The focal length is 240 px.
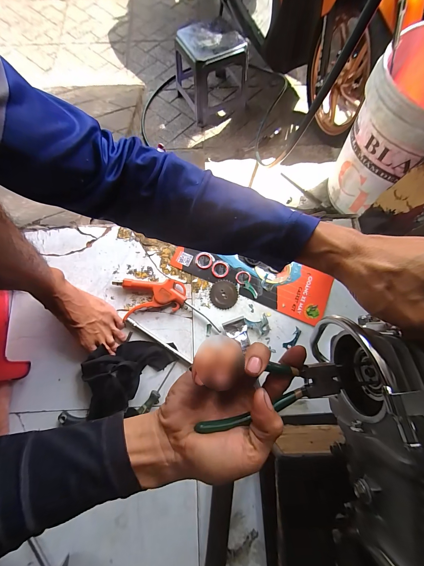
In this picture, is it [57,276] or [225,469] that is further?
[57,276]

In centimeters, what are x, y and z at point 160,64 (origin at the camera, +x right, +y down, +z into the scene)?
(-28.5, -120.8, 133.8)

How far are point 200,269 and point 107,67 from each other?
1.56 metres

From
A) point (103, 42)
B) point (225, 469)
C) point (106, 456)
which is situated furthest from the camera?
point (103, 42)

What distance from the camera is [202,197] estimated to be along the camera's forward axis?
0.723ft

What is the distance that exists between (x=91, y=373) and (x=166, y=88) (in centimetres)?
144.6

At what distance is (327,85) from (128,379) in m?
0.58

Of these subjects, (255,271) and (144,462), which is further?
(255,271)

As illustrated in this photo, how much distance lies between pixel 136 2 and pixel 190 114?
99.4 centimetres

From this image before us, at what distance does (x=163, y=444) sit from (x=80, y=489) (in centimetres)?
7.6

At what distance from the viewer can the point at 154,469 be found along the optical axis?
0.672 ft

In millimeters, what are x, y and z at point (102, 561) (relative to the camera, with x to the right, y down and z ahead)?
(-187, 473, 410)

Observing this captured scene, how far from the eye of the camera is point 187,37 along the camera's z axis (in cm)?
103.9

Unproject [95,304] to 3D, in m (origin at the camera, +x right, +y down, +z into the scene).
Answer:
(-0.246, 0.045, 0.509)

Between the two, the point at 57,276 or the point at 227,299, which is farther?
the point at 227,299

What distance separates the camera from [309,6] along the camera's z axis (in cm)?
85.0

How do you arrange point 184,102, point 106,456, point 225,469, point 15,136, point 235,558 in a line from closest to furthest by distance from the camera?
point 15,136 < point 225,469 < point 106,456 < point 235,558 < point 184,102

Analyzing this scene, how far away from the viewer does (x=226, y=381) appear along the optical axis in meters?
0.19

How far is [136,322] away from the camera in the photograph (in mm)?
519

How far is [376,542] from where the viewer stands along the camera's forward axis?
202 millimetres

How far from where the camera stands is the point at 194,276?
0.55 metres

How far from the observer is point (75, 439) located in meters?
0.22

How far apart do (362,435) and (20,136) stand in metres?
0.35
